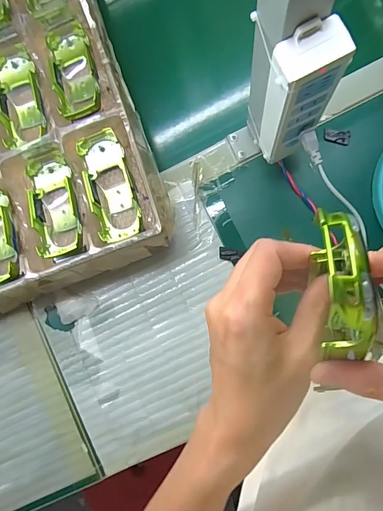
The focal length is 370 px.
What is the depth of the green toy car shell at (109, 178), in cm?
44.1
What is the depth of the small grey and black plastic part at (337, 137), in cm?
48.6
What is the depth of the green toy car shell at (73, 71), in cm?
45.7
